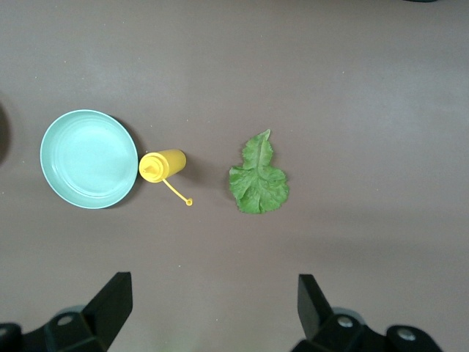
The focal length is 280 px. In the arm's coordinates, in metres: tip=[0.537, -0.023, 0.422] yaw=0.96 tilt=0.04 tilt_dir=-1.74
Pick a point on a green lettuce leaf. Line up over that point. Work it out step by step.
Green lettuce leaf: pixel (259, 188)
Where the gripper would land: (236, 179)
Gap right in the picture ~ 0.047 m
Gap up in the picture ~ -0.020 m
Picture right, in the arm's axes = (cos(yaw), sin(yaw)) = (cos(0.96), sin(0.96)) = (0.574, 0.819)
Picture up, in the arm's axes = (-sin(yaw), cos(yaw)) = (-0.819, 0.574)
Move = gap right * picture right + gap up * picture up = 0.047 * (0.574, 0.819) + (-0.020) * (-0.819, 0.574) = (0.043, 0.027) m
Target = tip + move = (0.537, -0.023) + (0.043, 0.027) = (0.580, 0.004) m
Length of the move = sqrt(0.043**2 + 0.027**2) = 0.051 m
Lined up before the move (within 0.02 m)? 0.051 >= 0.02, so no
